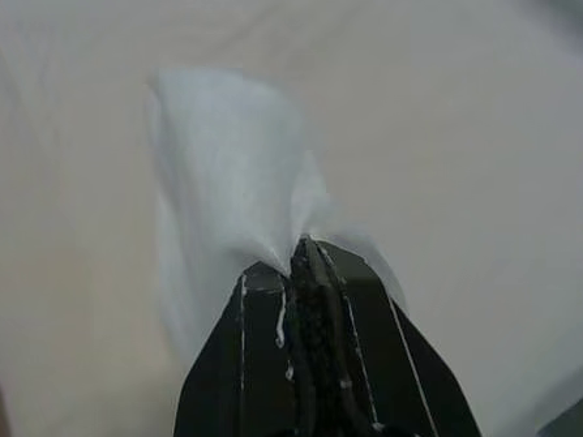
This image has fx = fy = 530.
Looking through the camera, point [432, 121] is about 12.0 in away.
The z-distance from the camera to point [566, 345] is 10.3 in.
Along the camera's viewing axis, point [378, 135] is 12.1 in out.
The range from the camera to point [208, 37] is 13.8 in.
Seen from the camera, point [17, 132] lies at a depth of 13.9 in.
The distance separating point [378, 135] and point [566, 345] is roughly 5.6 in.
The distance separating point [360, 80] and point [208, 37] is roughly 4.3 in.
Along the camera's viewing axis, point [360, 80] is 12.6 in out.
